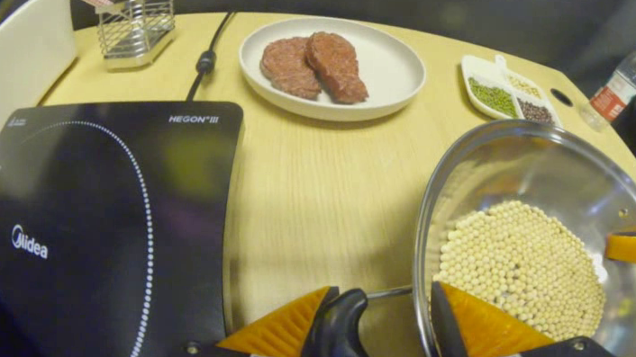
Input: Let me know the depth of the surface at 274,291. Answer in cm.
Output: 17.5 centimetres.
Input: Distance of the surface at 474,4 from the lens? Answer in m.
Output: 0.409 metres.
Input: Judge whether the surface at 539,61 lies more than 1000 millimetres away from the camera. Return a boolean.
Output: False
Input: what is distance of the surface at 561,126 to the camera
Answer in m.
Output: 0.311 metres.
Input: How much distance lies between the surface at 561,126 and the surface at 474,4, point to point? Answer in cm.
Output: 33.5 centimetres.
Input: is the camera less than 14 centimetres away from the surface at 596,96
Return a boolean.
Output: False
